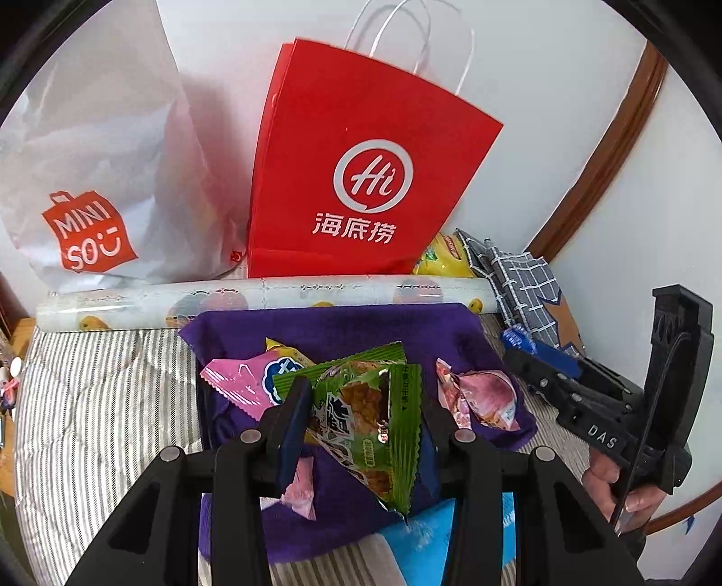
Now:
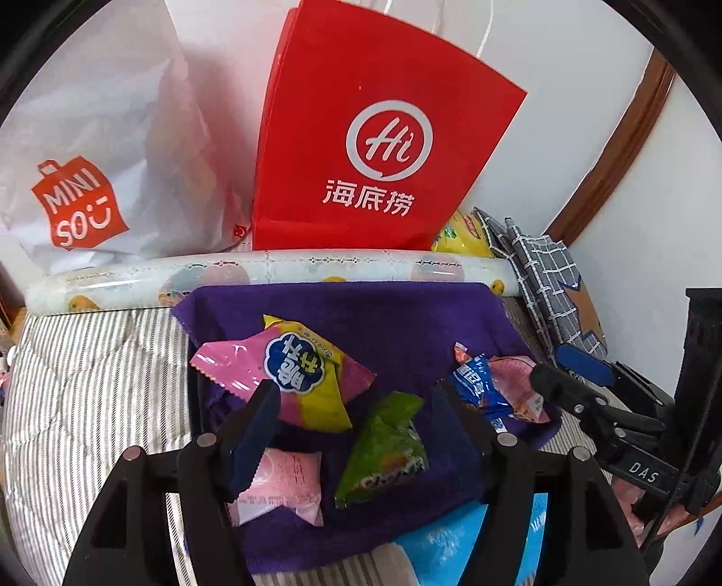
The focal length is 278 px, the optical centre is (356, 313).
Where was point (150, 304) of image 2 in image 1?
[157, 325]
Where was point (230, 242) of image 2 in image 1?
[227, 267]
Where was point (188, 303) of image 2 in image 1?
[195, 325]
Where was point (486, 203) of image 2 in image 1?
[467, 224]
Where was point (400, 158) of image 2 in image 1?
[383, 192]
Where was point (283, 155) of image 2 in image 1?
[277, 191]
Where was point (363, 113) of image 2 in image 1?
[349, 152]
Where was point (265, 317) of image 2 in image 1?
[267, 340]
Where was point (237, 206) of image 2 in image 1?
[233, 232]
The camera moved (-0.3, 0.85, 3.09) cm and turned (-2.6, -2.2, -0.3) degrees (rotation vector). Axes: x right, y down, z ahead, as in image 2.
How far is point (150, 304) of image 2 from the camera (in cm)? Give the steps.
In image 1: (157, 325)
Lens distortion: too large to triangulate
Depth ~ 19.4 cm
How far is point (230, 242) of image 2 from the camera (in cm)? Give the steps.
In image 1: (227, 267)
Lens distortion: too large to triangulate
Depth ~ 28.0 cm
